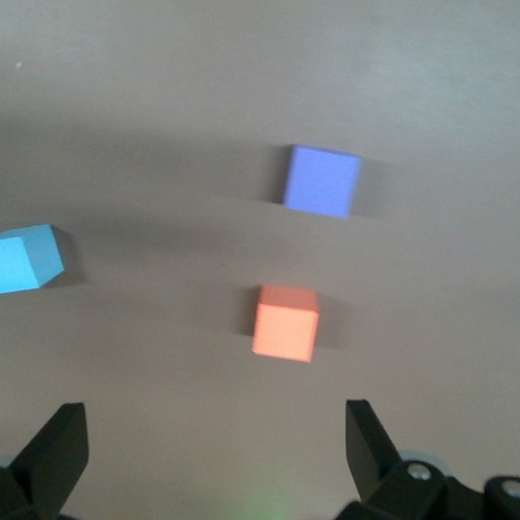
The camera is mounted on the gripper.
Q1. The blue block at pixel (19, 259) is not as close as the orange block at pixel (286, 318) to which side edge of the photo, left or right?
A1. Right

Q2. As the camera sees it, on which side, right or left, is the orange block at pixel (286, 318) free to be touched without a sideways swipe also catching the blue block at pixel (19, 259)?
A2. Right

